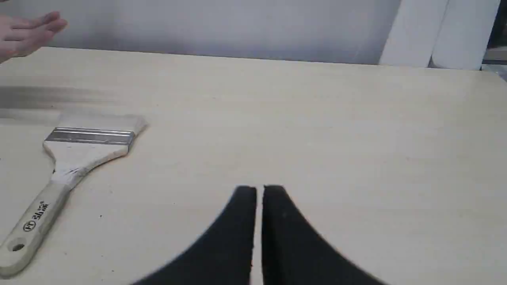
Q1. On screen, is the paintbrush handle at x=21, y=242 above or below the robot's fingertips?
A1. Below

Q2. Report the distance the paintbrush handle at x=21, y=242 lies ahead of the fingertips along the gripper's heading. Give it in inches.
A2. Approx. 5.1 inches

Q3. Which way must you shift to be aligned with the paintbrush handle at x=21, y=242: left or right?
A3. Left

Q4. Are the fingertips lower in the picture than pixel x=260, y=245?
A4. No

